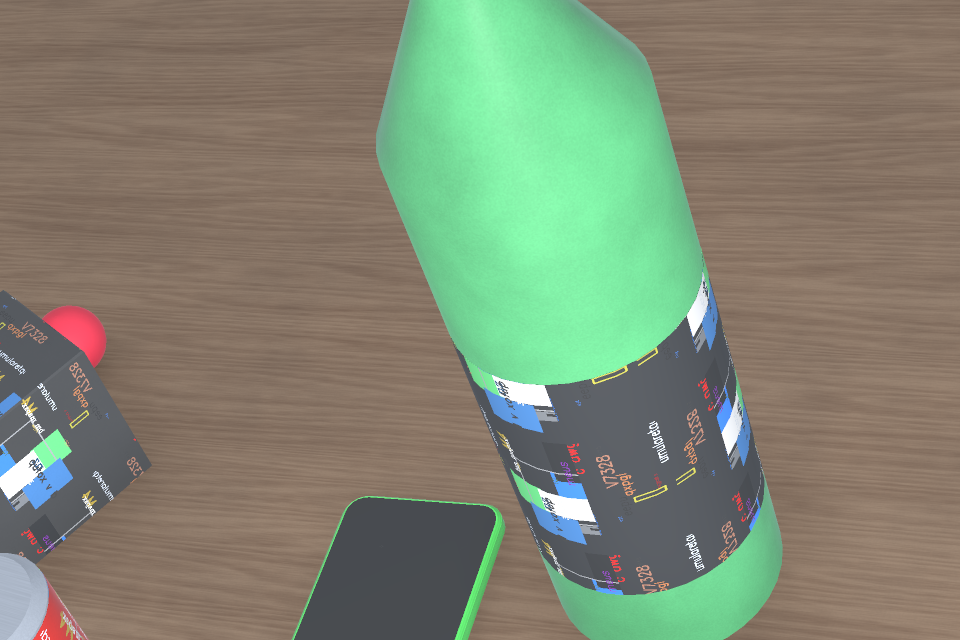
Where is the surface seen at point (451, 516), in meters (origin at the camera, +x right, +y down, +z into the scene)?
(-0.011, 0.078, 0.846)

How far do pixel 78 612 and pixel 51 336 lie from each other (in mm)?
114

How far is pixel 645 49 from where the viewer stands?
3.363 feet

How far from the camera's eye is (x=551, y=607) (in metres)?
0.812

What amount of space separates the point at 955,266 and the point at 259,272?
32.0 cm

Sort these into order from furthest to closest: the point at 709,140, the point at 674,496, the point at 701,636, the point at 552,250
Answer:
the point at 709,140 > the point at 701,636 > the point at 674,496 > the point at 552,250

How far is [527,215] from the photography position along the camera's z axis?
2.043ft

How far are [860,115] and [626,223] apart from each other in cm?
34.3

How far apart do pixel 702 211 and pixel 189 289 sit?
0.243m

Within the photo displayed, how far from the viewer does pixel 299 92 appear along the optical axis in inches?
42.36

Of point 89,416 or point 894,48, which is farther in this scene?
point 894,48

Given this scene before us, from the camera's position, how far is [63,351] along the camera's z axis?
0.873m

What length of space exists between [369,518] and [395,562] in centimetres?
2.7

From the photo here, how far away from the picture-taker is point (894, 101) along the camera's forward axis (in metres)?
0.953

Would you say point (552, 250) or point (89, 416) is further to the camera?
point (89, 416)

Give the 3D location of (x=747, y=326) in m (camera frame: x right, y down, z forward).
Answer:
(0.111, 0.003, 0.884)

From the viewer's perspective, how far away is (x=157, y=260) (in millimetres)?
1016

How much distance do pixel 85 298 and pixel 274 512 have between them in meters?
0.186

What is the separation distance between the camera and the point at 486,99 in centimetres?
61.1

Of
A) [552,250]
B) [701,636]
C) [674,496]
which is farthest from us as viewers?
[701,636]

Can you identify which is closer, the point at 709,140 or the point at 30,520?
the point at 30,520

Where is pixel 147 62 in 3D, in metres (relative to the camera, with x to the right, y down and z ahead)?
(-0.177, -0.137, 1.130)

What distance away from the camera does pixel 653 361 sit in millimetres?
678
